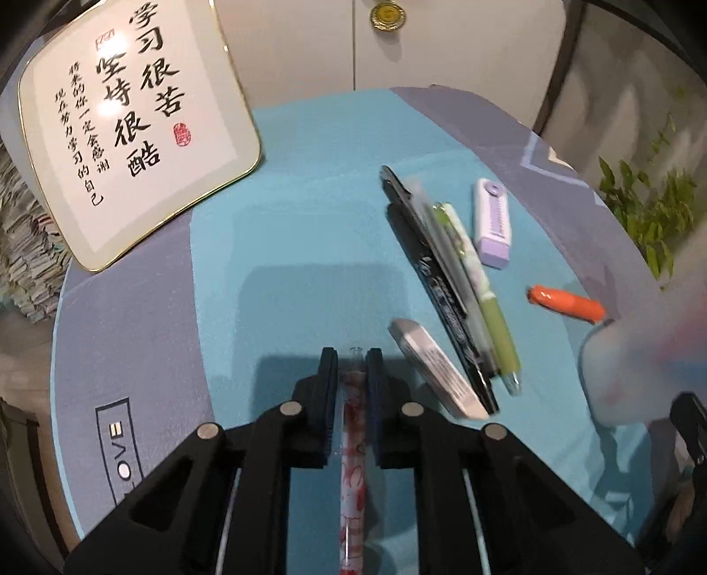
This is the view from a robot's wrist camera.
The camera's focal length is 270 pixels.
(1) Tell me how far into the scene the red-patterned white pen at column 354, row 465 sits, measured from the camera. Use centimeters. A rough figure will do. Reply in plain English.
Solution: It's roughly 10 centimeters from the lens.
(2) Depth estimate for the blue-grey tablecloth at column 287, row 230, please. Use centimeters. A rough figure will do. Reply in plain English.
Solution: Roughly 17 centimeters from the viewpoint.
(3) Is it more than 20 centimeters from the camera to the spot at column 416, row 348? Answer yes or no.
Solution: no
(4) What distance is the spot at column 290, row 395 from the camera at in centimeters? A rough figure will do. Reply in plain English.
Solution: Close to 12 centimeters.
(5) How far does the spot at column 180, row 136 lie from the point of view of this shot in centimeters? A rough figure will do. Reply in plain English.
Solution: About 15 centimeters from the camera.
